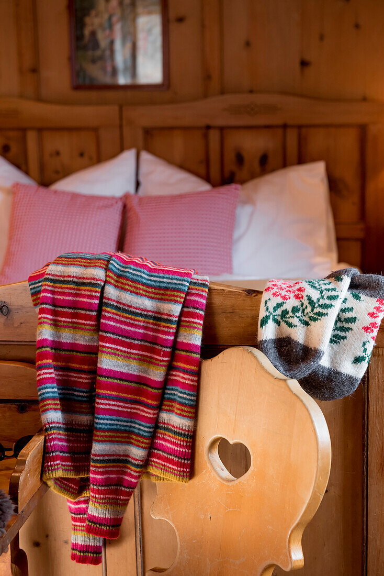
Operator: If you stretched a string from the spot at pixel <125, 478> straight to the pink pillow at <183, 228>, how long would it be in meters? Reply in plain English.
Robot: Measured point to point, the spot at pixel <125, 478> and the pink pillow at <183, 228> are 1.03 meters apart.
Operator: How much distance lies between the floral patterned sock at <300, 321> and the white pillow at <266, 218>, point to point in meters? Reply in plain English.
Robot: The Euclidean distance from the floral patterned sock at <300, 321> to the white pillow at <266, 218> measures 1.18 meters.
Operator: For this image, determine the depth of the spot at pixel <125, 478>. Give it in meters. Reply in plain English.
Robot: In camera coordinates, the spot at pixel <125, 478> has a depth of 1.50 meters.
Operator: At what distance from the camera does the floral patterned sock at <300, 321> appear in meters? Reply in plain English.
Robot: The distance from the camera to the floral patterned sock at <300, 321> is 1.44 meters.
Operator: Which is at less depth: the pink pillow at <183, 228> or the spot at pixel <46, 50>? Reply in plain English.
Robot: Looking at the pink pillow at <183, 228> and the spot at pixel <46, 50>, what sits nearer the lens is the pink pillow at <183, 228>.
Operator: For this image, is the white pillow at <266, 218> less than 2 meters away from the camera?
Robot: no
Operator: Need the farther of the spot at pixel <207, 99> and the spot at pixel <221, 478> from the camera. Reply in plain English.
Robot: Of the pair the spot at pixel <207, 99> and the spot at pixel <221, 478>, the one farther out is the spot at pixel <207, 99>.
